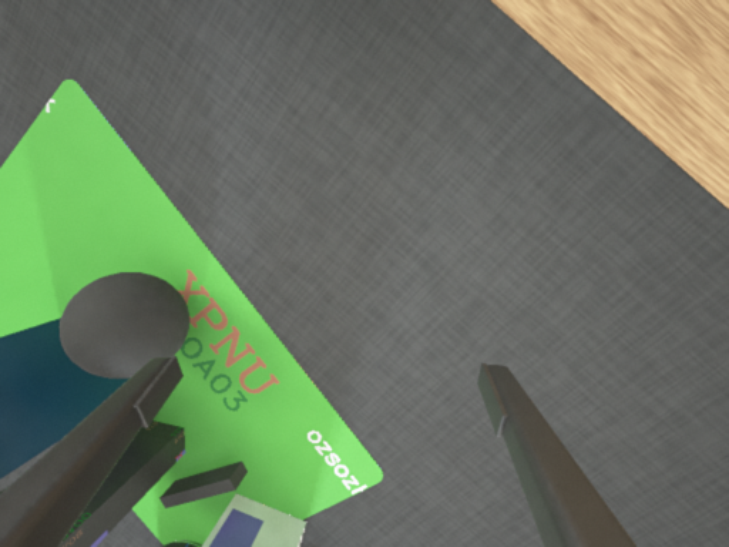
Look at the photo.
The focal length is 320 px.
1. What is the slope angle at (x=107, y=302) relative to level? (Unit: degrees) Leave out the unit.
49
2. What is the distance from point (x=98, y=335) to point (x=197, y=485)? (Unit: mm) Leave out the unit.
155
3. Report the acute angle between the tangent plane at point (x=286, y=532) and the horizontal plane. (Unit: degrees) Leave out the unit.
90
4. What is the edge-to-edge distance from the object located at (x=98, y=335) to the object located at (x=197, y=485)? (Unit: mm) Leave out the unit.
102
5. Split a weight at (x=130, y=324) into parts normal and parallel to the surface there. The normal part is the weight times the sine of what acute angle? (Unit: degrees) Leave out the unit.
40
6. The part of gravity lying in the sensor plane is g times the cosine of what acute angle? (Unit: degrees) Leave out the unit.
74
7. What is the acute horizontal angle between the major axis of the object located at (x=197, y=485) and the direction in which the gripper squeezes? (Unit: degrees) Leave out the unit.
26
